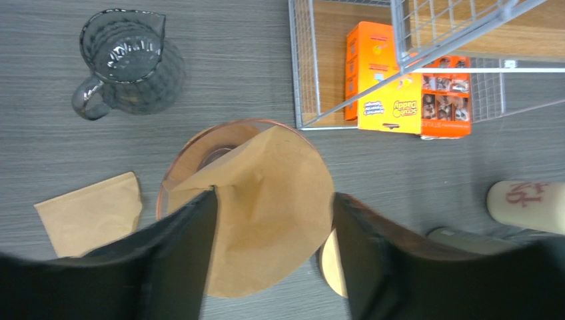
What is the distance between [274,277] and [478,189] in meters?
0.475

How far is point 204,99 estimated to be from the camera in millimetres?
396

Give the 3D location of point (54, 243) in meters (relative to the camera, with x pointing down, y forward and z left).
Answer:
(0.099, 0.341, 0.273)

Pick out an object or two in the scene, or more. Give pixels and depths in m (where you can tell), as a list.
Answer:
- brown coffee filter [266, 173]: 0.186 m
- glass pitcher [129, 67]
- dripper [186, 157]: 0.251 m

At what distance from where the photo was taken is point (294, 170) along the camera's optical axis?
0.625 ft

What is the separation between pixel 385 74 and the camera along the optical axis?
403 millimetres

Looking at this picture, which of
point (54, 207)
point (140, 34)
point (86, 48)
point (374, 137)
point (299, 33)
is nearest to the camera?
point (86, 48)

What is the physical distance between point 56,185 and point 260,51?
1.037 ft

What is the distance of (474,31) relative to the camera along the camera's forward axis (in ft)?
0.468

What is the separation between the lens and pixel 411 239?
0.083 meters

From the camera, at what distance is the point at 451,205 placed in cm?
49.0

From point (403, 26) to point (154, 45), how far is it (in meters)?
0.300

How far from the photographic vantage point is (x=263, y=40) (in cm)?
42.0

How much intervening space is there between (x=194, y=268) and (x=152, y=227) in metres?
0.024

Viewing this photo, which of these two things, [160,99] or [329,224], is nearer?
[329,224]

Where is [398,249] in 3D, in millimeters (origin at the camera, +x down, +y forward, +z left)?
(22, 72, -29)

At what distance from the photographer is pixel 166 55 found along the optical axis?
0.326m

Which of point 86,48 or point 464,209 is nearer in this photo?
point 86,48
